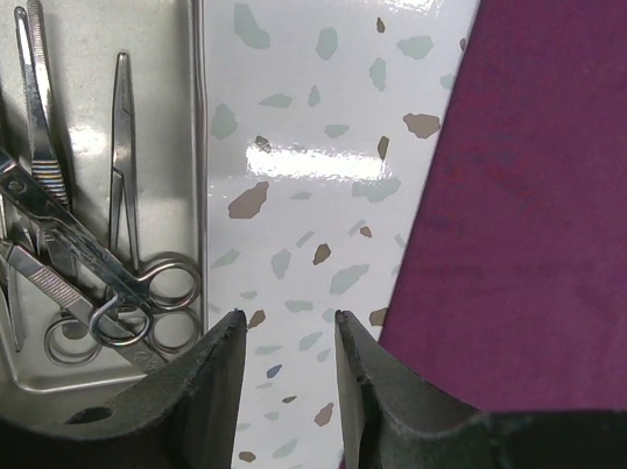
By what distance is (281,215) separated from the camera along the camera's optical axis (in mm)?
211

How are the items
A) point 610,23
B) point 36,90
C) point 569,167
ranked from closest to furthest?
point 36,90 < point 610,23 < point 569,167

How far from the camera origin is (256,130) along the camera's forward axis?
0.189 metres

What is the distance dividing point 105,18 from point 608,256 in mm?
324

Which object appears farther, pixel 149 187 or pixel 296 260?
pixel 296 260

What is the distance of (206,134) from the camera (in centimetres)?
18.3

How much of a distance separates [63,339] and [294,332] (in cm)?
11.1

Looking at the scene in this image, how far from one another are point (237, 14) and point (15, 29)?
0.238ft

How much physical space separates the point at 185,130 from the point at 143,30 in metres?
0.038

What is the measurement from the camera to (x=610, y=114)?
9.65 inches

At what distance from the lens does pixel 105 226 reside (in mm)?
187

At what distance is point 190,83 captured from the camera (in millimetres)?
172

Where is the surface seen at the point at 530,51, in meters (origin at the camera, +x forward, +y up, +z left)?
(0.210, 0.085, -0.101)

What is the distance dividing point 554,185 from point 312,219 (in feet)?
0.472

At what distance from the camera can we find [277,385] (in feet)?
0.860

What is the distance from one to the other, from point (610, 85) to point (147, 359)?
274 mm

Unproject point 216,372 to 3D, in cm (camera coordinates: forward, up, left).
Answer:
(9.4, -2.9, 2.0)

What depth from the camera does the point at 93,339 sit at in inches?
7.84

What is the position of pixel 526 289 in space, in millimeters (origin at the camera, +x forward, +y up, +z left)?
(291, -35, -138)

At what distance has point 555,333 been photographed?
1.072 ft

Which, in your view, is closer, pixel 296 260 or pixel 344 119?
pixel 344 119

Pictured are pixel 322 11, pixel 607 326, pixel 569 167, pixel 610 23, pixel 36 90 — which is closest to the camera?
pixel 36 90
